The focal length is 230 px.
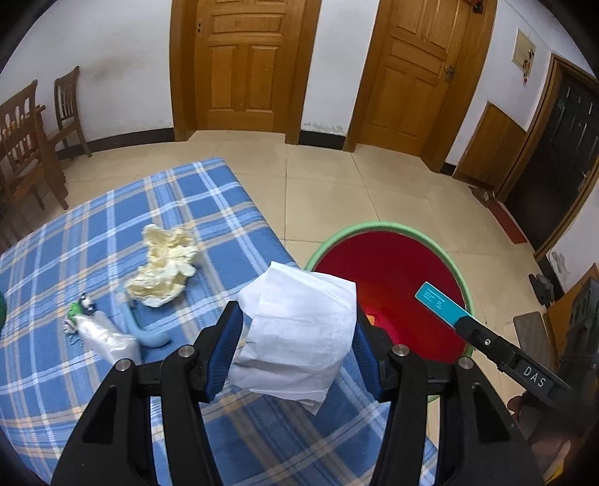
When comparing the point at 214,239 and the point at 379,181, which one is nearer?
the point at 214,239

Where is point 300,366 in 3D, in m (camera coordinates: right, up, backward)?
(0.002, -0.051, -0.089)

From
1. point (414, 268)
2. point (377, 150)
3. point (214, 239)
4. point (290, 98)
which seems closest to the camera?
point (214, 239)

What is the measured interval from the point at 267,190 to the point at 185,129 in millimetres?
988

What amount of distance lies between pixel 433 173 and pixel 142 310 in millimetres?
2256

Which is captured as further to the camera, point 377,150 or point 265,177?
point 377,150

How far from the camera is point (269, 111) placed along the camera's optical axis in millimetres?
1608

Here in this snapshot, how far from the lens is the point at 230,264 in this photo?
0.723 feet

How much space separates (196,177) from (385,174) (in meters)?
1.549

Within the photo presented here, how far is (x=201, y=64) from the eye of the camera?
123.6 centimetres

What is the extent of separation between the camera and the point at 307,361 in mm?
90

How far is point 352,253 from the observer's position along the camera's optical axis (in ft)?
1.120

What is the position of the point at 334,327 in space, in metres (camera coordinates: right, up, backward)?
(0.016, -0.034, -0.093)

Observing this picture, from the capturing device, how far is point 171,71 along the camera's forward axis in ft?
3.545

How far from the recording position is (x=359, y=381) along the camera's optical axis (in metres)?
0.159

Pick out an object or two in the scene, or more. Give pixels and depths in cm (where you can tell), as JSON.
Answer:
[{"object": "yellowish crumpled wad", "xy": [164, 269], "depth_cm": 16.8}, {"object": "box", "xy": [392, 271], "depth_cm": 37.1}, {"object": "blue plaid tablecloth", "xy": [112, 232], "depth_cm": 22.3}, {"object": "crumpled white paper", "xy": [299, 329], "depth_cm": 9.1}, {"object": "clear plastic wrapper", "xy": [105, 337]}]

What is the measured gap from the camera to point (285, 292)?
0.100m

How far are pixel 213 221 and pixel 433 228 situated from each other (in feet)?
4.407
